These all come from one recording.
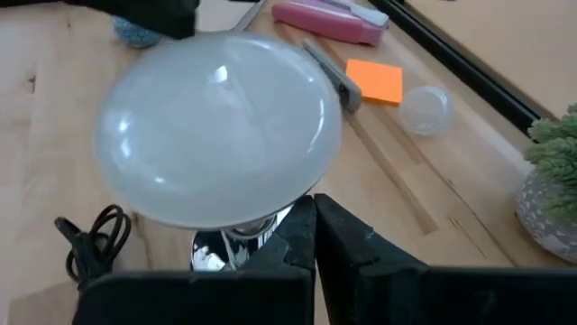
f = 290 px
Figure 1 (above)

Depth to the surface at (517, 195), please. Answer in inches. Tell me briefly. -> The surface at (517, 195) sits about 10.8 inches away.
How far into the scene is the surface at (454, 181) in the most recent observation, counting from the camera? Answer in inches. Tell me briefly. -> It's about 12.0 inches away.
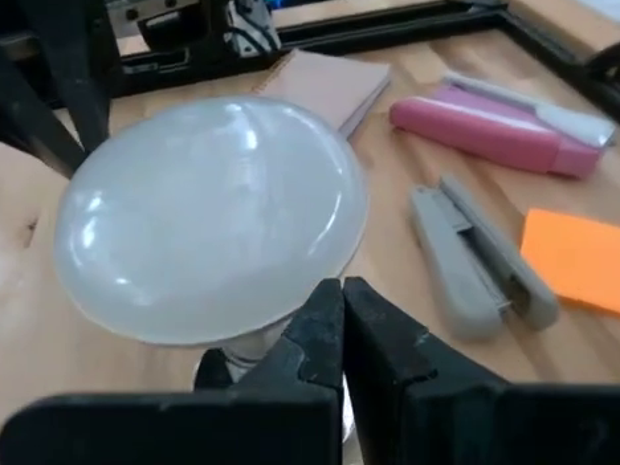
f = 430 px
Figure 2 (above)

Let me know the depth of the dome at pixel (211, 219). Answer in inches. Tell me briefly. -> Around 5.1 inches.
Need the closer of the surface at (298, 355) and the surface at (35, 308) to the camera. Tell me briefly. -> The surface at (298, 355) sits closer.
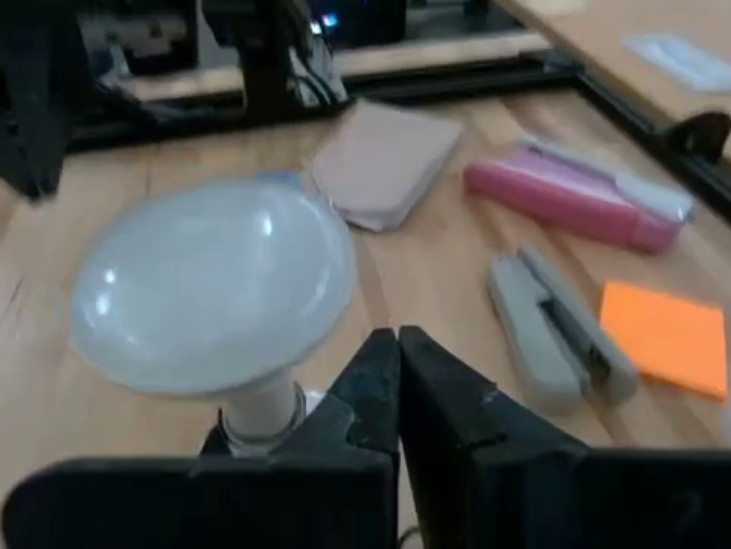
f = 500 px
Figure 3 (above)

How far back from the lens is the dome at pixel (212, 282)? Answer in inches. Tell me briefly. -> 5.9 inches, roughly.
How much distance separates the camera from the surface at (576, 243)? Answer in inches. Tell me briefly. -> Looks like 15.9 inches.
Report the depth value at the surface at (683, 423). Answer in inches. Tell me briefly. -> The surface at (683, 423) sits about 11.5 inches away.
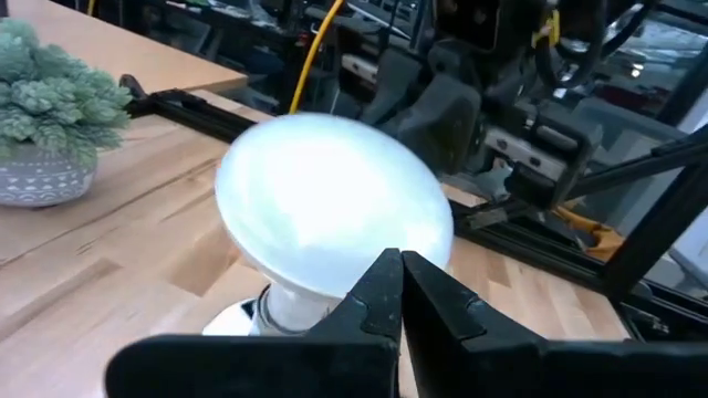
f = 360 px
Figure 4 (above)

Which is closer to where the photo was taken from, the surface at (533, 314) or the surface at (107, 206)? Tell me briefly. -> The surface at (107, 206) is nearer.
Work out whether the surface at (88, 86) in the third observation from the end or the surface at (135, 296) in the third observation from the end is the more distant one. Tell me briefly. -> The surface at (88, 86) in the third observation from the end is further.
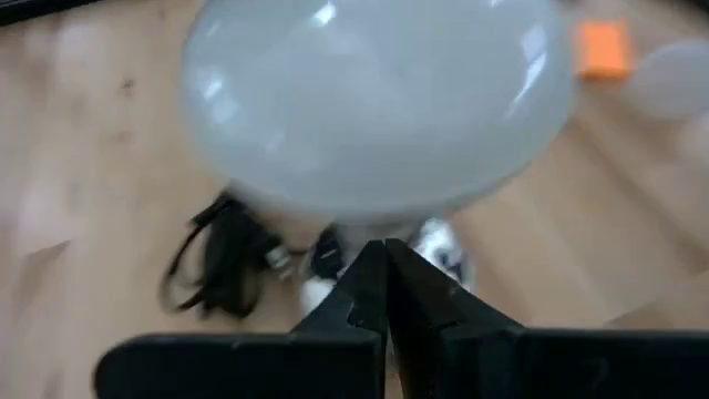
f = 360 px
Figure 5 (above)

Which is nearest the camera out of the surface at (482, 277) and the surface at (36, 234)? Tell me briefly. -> The surface at (482, 277) is nearer the lens.
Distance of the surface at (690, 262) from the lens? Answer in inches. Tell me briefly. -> Roughly 8.4 inches from the viewpoint.
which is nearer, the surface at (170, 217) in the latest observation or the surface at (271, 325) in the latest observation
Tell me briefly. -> Should be the surface at (271, 325) in the latest observation.
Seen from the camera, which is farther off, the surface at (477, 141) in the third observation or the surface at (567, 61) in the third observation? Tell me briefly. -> It would be the surface at (567, 61) in the third observation.
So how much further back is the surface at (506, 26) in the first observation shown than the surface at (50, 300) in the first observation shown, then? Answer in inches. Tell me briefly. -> Around 11.5 inches, I think.
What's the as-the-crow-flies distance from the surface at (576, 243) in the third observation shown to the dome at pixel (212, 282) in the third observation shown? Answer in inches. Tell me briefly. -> Approximately 13.2 inches.
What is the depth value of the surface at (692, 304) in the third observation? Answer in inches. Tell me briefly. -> I'd estimate 13.7 inches.
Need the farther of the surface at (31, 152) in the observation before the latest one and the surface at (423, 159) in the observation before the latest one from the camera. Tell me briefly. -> Probably the surface at (31, 152) in the observation before the latest one.
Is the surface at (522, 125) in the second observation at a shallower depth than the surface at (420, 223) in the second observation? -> No.
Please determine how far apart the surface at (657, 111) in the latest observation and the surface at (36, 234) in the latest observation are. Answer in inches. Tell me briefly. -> 18.7 inches
